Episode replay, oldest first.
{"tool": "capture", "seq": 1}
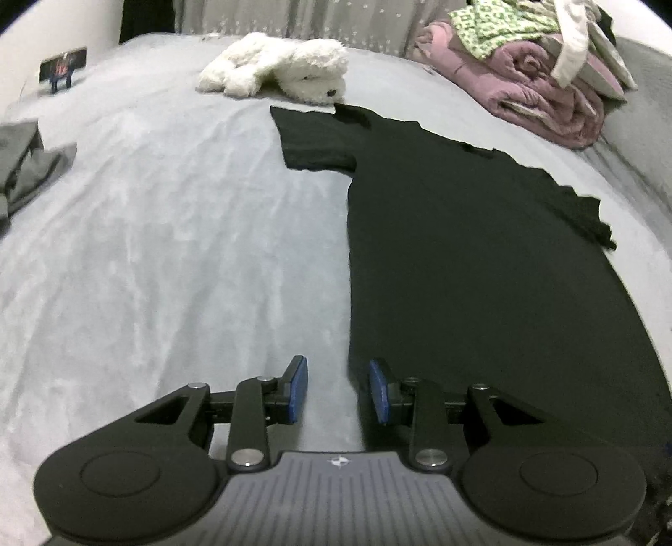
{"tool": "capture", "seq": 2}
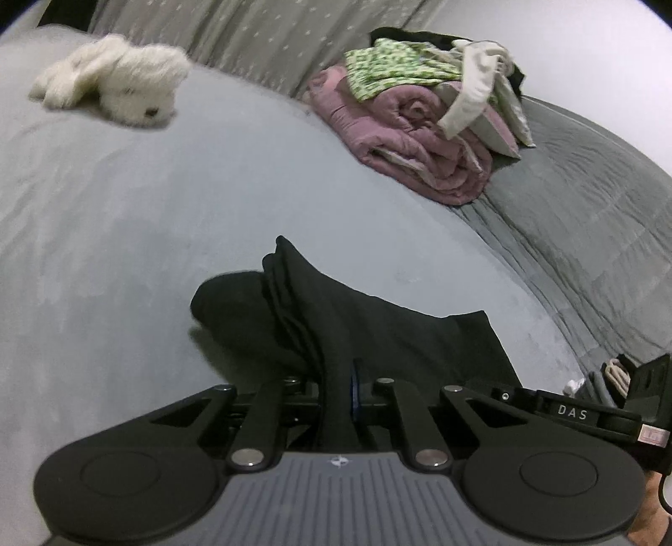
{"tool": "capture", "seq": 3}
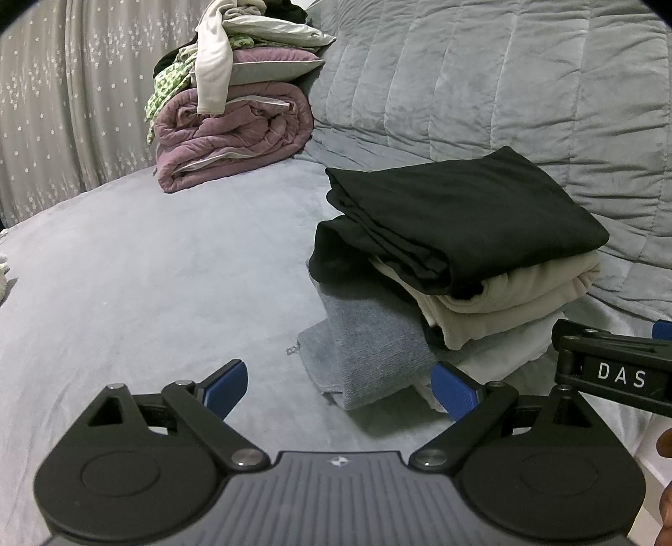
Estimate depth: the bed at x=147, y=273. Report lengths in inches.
17.5 inches

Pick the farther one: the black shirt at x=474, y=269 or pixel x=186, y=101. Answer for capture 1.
pixel x=186, y=101

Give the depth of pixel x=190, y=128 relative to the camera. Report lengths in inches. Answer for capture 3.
31.6 inches

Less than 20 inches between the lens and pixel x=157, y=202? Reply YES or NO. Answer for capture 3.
NO

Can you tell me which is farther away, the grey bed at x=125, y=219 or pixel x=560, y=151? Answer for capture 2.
pixel x=560, y=151

